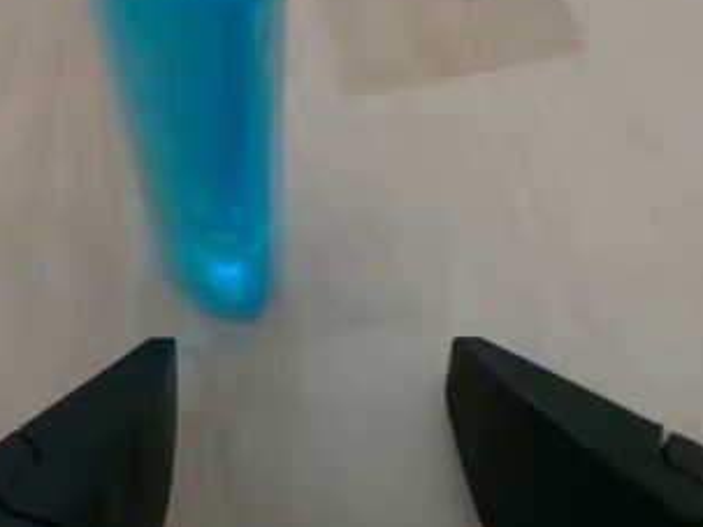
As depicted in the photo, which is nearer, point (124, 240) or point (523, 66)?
point (124, 240)

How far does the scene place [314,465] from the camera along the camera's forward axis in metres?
0.108

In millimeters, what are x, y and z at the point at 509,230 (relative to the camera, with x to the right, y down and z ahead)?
(25, -5, 129)

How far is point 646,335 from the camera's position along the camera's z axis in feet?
0.396

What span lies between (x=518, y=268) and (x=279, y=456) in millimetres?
48

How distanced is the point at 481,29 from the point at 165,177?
0.082 meters

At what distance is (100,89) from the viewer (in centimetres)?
14.1

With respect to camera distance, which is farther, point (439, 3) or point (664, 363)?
point (439, 3)

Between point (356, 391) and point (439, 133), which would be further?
point (439, 133)

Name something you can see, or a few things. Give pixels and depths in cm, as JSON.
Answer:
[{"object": "upright blue tube", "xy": [186, 73], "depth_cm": 7.8}]

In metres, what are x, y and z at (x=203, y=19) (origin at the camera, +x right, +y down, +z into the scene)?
(-0.015, -0.024, 0.073)

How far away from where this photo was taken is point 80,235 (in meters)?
0.125

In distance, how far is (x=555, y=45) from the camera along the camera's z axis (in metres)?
0.149

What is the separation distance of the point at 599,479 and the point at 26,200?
101mm

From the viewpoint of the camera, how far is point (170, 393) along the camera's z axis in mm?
94

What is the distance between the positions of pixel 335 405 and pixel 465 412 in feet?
0.064

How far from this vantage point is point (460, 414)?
0.106 m

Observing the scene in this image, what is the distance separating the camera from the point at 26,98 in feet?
0.456
